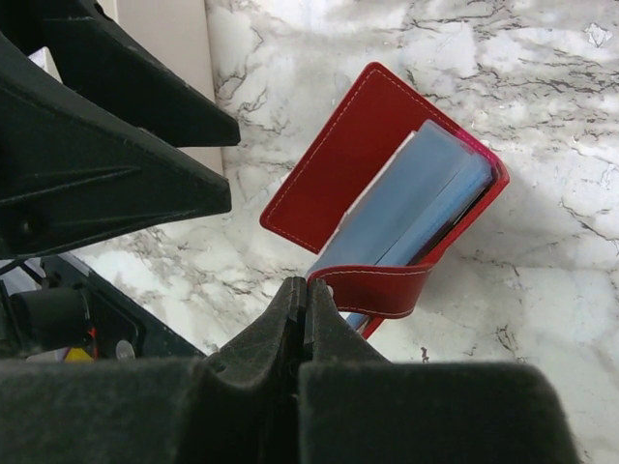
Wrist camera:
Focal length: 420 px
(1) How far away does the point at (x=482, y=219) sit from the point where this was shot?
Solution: It's about 21.9 centimetres away.
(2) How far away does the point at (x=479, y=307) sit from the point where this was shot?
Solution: It's about 22.2 centimetres away.
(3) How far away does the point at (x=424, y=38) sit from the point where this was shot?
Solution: It's about 23.4 centimetres away.
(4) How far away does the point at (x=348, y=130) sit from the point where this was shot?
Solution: It's about 20.3 centimetres away.
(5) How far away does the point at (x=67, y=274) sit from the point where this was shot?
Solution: It's about 46.8 centimetres away.
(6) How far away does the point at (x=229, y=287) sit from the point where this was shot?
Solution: It's about 33.1 centimetres away.
